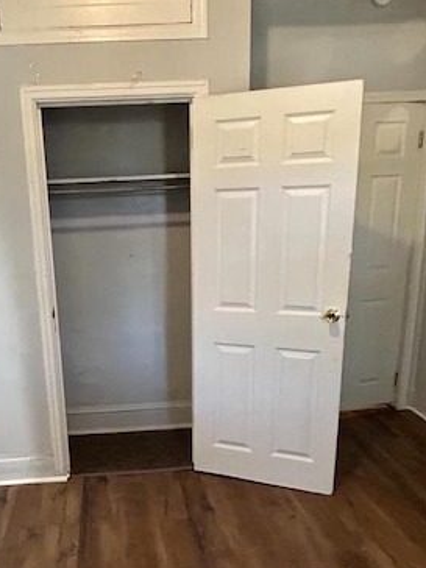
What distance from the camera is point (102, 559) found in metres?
2.26

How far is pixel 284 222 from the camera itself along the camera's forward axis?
9.09 ft

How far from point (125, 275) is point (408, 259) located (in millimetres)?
1878

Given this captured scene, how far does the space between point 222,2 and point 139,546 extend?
2.61 meters

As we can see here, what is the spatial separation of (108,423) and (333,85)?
2445mm

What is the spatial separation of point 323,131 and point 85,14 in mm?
1248

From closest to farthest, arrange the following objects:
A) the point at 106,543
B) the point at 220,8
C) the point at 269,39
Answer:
the point at 106,543
the point at 220,8
the point at 269,39

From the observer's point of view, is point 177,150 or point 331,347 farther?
point 177,150

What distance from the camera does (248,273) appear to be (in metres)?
2.86

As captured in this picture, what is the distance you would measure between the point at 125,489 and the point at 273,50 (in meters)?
2.72

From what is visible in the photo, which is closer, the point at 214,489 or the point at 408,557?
the point at 408,557

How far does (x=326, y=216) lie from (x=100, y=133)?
1.57 meters

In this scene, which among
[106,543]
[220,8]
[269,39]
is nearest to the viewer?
[106,543]

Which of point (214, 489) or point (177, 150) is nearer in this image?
point (214, 489)

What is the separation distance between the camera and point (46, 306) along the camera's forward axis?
280 centimetres

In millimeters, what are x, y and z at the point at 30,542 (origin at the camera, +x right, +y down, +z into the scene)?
(-875, 1242, 2361)

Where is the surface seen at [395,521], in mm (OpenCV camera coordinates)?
(854, 1161, 2646)

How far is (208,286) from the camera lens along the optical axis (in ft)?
9.61

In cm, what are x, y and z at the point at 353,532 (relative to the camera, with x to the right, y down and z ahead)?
(64, 118, 254)

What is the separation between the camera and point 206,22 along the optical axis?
2823mm

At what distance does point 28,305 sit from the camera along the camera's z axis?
9.19 ft

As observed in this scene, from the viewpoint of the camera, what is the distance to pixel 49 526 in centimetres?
249

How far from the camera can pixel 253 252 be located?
2.84 m
